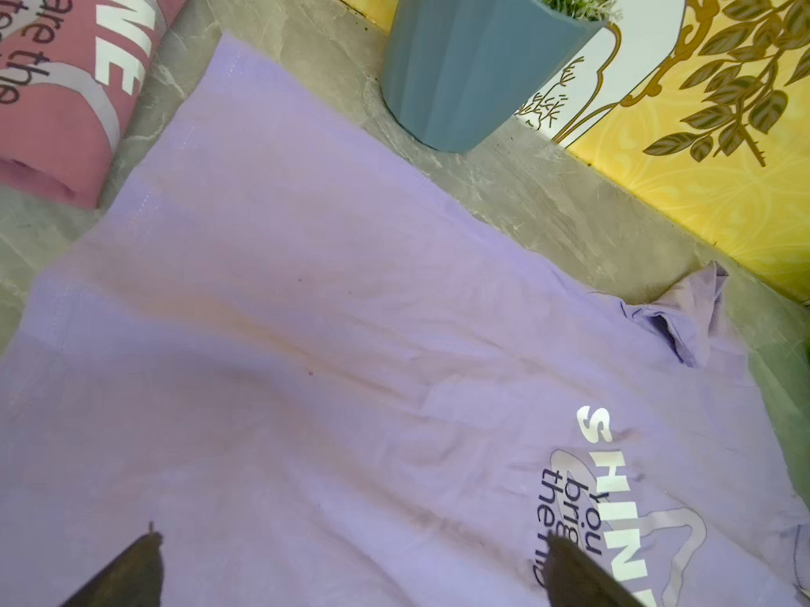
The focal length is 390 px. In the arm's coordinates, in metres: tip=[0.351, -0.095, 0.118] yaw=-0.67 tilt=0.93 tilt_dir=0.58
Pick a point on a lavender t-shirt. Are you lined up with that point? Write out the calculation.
Lavender t-shirt: pixel (299, 371)
Spot straight below the gripper: (260, 534)
Error right in the picture ≈ 0.016 m
Error up in the picture ≈ 0.080 m
Picture right, in the arm's axes = (cos(yaw), sin(yaw)) = (cos(-0.67), sin(-0.67)) = (0.784, -0.621)
Picture up, in the arm's axes = (-sin(yaw), cos(yaw)) = (0.621, 0.784)
Move = error right · picture right + error up · picture up = 0.016 · (0.784, -0.621) + 0.080 · (0.621, 0.784) = (0.062, 0.053) m
Target = tip + move = (0.351, -0.095) + (0.062, 0.053) = (0.413, -0.042) m
Length of the move = √(0.062² + 0.053²) = 0.082 m
Lined up (within 0.02 m)? 0.082 ≥ 0.02, so no
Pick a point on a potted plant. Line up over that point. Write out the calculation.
Potted plant: pixel (473, 54)
Spot straight below the gripper: (260, 534)
Error right in the picture ≈ 0.100 m
Error up in the picture ≈ 0.267 m
Picture right, in the arm's axes = (cos(yaw), sin(yaw)) = (cos(-0.67), sin(-0.67)) = (0.784, -0.621)
Picture up, in the arm's axes = (-sin(yaw), cos(yaw)) = (0.621, 0.784)
Move = error right · picture right + error up · picture up = 0.100 · (0.784, -0.621) + 0.267 · (0.621, 0.784) = (0.244, 0.147) m
Target = tip + move = (0.351, -0.095) + (0.244, 0.147) = (0.595, 0.052) m
Length of the move = √(0.244² + 0.147²) = 0.285 m
Lined up before the move (within 0.02 m)? 0.285 ≥ 0.02, so no
